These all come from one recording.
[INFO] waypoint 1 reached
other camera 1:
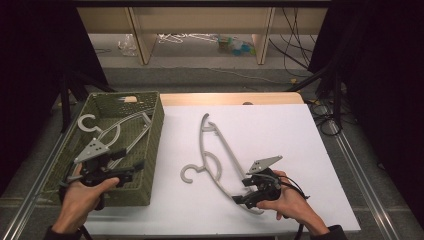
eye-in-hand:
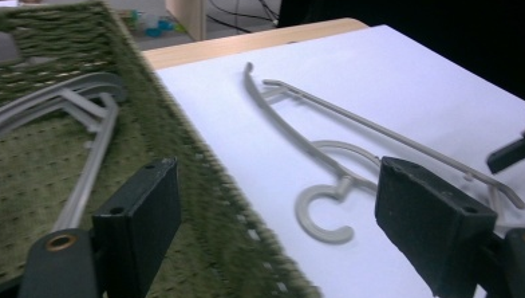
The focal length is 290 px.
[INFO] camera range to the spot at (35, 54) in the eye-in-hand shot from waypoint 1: 292 mm
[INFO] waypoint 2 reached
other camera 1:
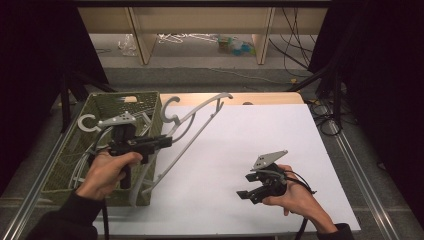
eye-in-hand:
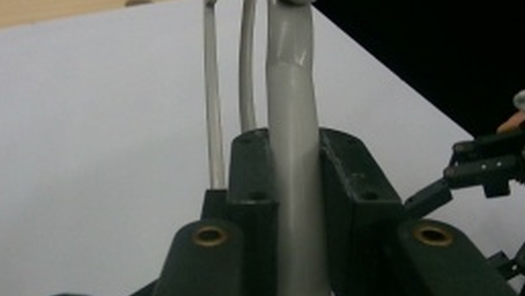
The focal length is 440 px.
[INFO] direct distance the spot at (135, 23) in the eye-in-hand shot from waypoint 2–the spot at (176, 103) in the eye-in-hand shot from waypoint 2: 123 mm
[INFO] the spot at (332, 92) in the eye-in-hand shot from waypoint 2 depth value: 531 mm
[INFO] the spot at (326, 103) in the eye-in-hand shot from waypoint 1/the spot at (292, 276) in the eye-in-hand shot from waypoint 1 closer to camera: The spot at (292, 276) in the eye-in-hand shot from waypoint 1
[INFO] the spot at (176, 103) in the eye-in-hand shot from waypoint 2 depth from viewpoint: 423 mm
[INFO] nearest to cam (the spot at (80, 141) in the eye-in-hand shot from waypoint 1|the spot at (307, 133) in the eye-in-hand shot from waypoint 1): The spot at (80, 141) in the eye-in-hand shot from waypoint 1
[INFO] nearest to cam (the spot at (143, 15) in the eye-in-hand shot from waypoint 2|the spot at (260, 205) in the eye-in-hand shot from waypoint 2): The spot at (260, 205) in the eye-in-hand shot from waypoint 2
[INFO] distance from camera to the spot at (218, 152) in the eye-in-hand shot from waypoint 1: 330 mm
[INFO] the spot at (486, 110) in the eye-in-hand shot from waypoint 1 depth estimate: 480 mm
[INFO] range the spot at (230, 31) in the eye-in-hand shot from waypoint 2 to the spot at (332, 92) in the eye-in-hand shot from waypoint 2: 145 mm
